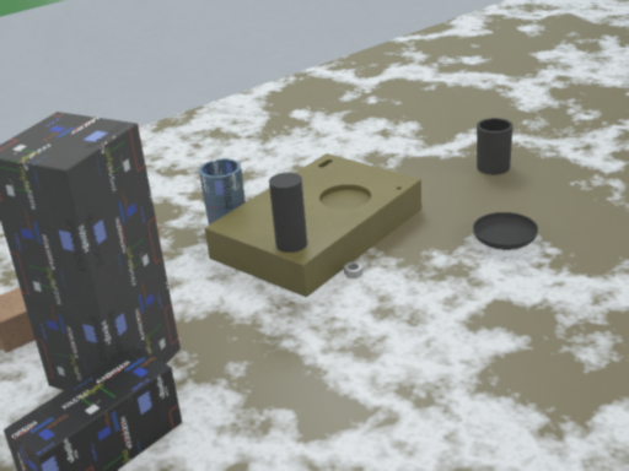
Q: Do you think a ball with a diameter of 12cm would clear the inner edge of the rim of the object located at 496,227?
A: no
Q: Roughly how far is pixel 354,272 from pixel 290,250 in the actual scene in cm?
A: 7cm
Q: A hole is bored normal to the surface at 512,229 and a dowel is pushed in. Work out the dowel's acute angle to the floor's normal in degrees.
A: 2 deg
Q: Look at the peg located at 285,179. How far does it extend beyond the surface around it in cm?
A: 7cm
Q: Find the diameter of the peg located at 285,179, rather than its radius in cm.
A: 3cm
